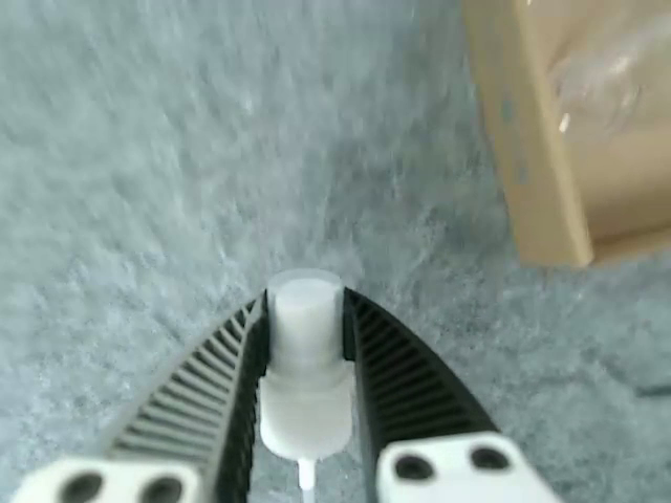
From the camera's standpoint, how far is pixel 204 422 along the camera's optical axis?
0.287 ft

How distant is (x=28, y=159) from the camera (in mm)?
204

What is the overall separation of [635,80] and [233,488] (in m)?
0.22

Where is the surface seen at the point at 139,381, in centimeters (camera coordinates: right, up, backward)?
(-8.4, -5.4, -20.5)

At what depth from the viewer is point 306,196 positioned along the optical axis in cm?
20.1

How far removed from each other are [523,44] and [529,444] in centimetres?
15.7

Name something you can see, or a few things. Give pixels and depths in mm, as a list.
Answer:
- cardboard box [529, 157]: 165 mm
- desk [158, 157]: 202 mm

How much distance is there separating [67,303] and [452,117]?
0.18 meters

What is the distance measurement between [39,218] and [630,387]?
0.859 ft

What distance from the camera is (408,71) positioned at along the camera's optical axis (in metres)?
0.20

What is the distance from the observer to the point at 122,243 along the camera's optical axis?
0.667 ft

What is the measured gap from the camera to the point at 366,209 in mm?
200

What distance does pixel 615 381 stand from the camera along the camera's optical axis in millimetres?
200

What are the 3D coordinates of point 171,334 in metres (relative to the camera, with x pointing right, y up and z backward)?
(-0.070, -0.034, -0.204)

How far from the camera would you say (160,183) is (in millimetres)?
202
